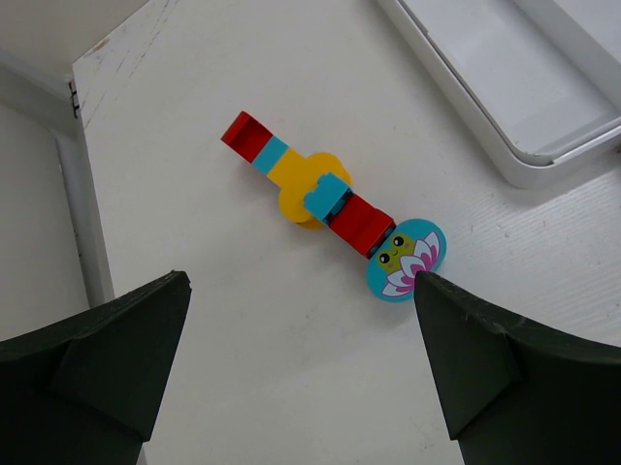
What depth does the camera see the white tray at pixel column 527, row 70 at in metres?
0.292 meters.
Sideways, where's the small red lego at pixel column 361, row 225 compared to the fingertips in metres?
Right by 0.040 meters.
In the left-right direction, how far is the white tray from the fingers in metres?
Right by 0.173 meters.
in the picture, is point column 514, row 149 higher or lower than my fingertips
Higher.
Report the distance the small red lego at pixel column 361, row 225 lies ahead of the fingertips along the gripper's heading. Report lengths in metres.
0.091 meters.
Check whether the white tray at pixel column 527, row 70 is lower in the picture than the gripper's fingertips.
No.
